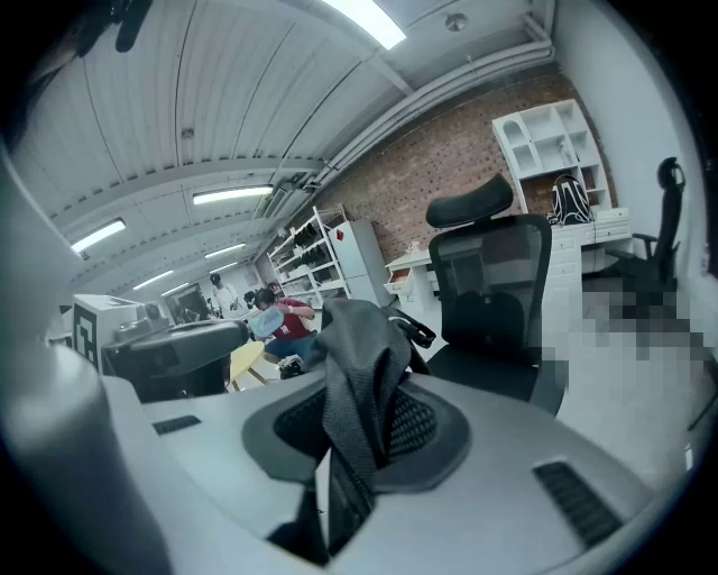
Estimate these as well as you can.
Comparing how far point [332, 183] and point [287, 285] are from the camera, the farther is point [287, 285].
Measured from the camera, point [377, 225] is 271 centimetres away.
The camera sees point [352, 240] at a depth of 241 centimetres.
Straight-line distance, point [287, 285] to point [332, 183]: 290 centimetres.
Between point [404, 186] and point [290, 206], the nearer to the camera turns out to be point [404, 186].
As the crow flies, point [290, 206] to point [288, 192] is 74 centimetres.
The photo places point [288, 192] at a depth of 285 centimetres.
